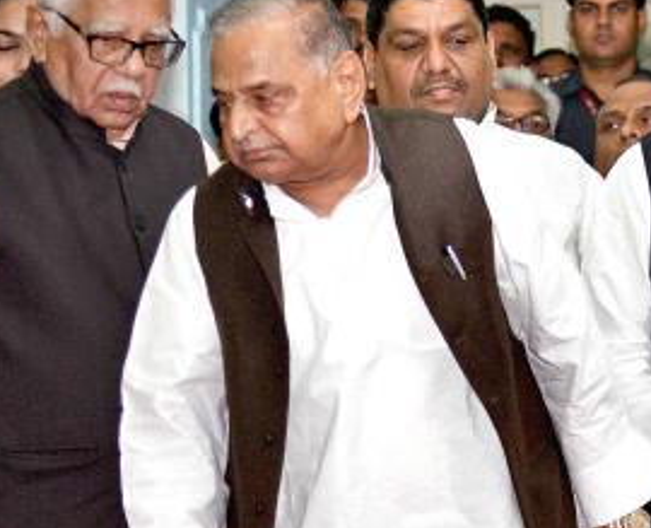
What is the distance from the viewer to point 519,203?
11.9 ft

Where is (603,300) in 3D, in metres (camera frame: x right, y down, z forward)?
(0.51, 0.07, 4.32)

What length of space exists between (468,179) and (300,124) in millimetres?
300

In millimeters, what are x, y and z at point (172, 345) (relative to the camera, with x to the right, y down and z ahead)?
(-230, 123, 3547)

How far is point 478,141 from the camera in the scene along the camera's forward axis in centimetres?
369

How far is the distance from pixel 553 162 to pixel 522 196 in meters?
0.82

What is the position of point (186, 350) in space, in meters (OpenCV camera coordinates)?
(-0.21, 0.13, 3.54)

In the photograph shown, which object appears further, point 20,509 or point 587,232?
point 587,232

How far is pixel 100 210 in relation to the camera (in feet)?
12.5

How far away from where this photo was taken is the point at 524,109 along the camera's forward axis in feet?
18.4

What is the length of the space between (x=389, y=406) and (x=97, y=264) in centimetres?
58

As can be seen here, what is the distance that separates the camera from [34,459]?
369 centimetres

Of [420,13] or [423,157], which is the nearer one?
[423,157]

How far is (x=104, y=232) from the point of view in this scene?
12.5 ft

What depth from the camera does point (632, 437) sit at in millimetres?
3659

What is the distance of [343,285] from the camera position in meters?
3.53

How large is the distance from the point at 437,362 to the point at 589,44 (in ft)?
12.5

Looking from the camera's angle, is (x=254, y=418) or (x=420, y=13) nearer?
(x=254, y=418)

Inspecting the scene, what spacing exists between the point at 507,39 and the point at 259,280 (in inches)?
152

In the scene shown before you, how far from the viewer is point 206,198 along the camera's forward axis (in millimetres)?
3591

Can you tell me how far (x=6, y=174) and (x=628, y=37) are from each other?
380 cm
